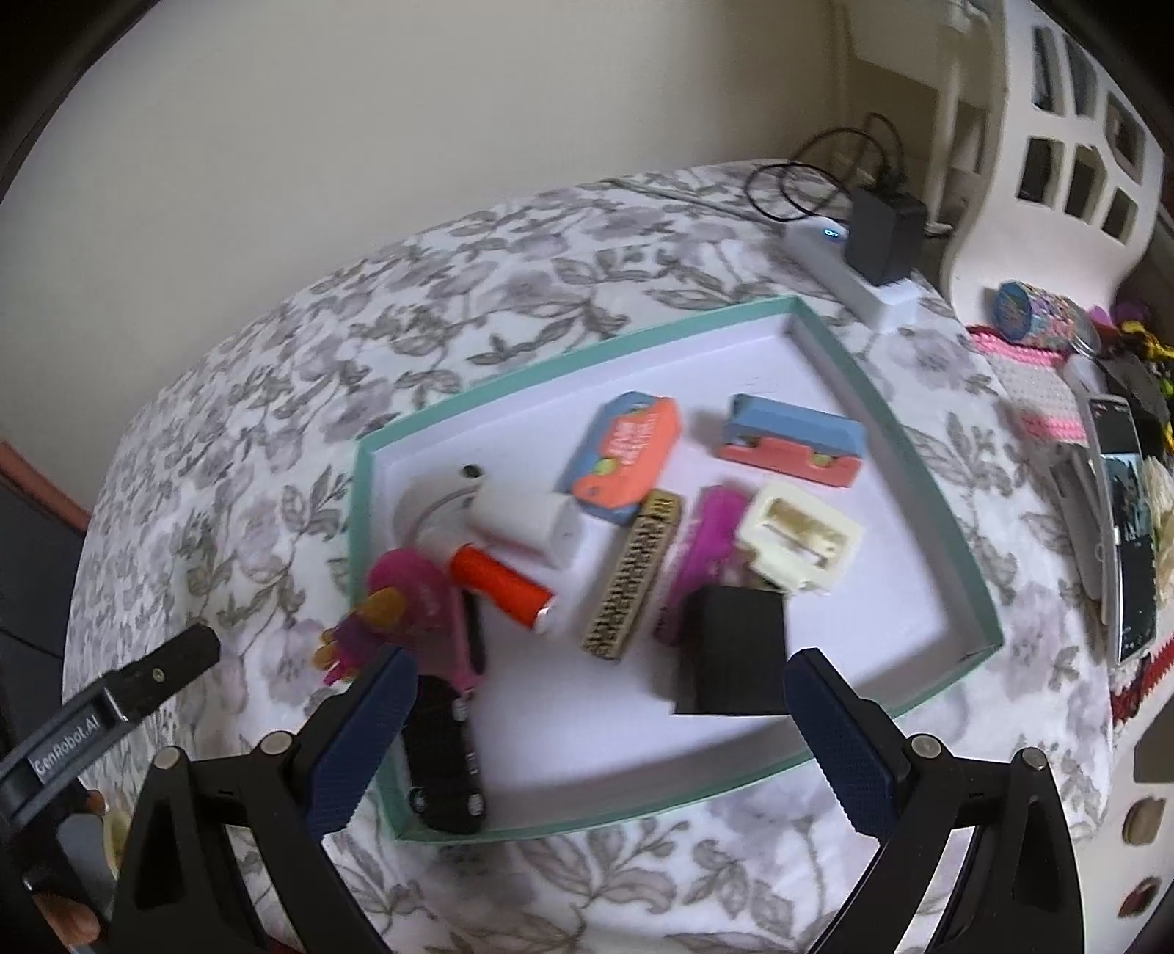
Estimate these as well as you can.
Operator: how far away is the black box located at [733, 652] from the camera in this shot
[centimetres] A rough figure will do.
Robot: Approximately 16 cm.
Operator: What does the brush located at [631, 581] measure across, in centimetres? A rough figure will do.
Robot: Looks like 2 cm.
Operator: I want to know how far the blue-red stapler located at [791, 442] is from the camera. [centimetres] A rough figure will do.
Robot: Roughly 19 cm.
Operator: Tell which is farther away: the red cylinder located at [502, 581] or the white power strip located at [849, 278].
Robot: Farther: the white power strip
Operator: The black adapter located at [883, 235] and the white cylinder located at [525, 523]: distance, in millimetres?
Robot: About 278 mm apart.
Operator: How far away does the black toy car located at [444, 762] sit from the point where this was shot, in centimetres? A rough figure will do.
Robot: Looks like 16 cm.
